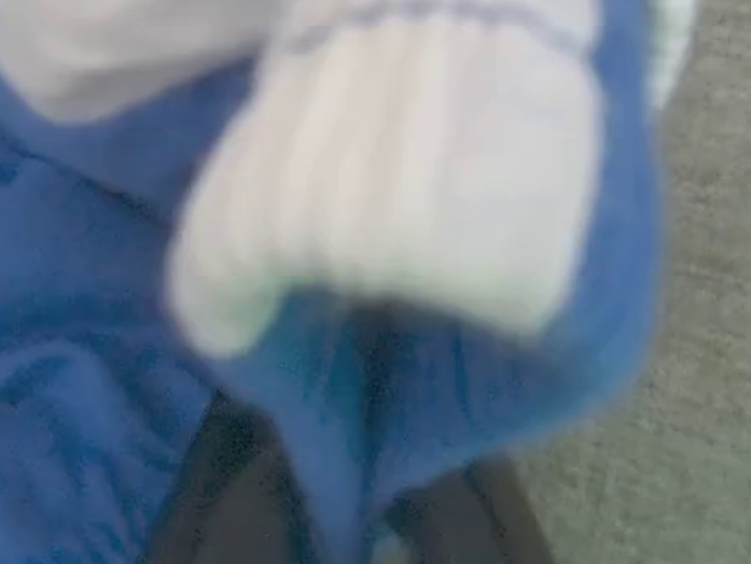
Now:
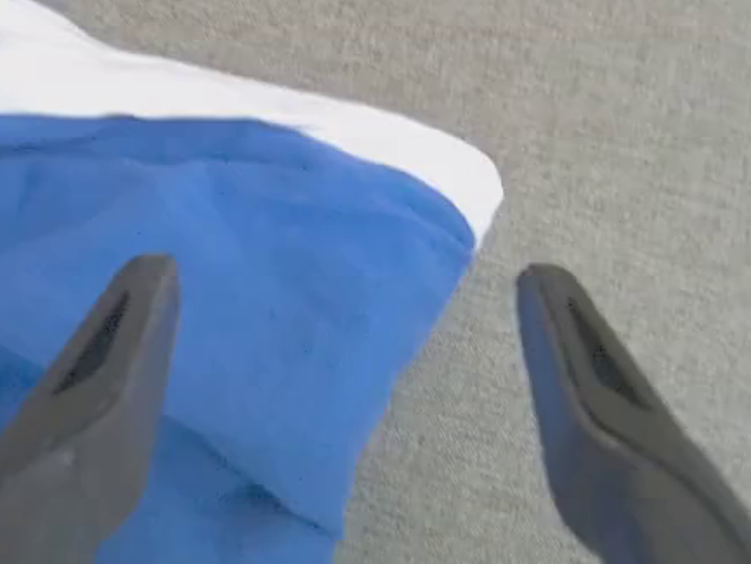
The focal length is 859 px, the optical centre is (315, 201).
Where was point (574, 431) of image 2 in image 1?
on the gripper
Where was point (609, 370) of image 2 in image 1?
on the gripper
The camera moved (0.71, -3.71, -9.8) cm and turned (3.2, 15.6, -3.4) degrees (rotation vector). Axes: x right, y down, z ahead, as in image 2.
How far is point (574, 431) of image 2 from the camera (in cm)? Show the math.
Match in image 1: it moves with the camera, so can't triangulate
Estimated depth ≈ 8.6 cm
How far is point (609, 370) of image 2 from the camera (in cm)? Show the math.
Match in image 1: it moves with the camera, so can't triangulate
Estimated depth ≈ 8.9 cm
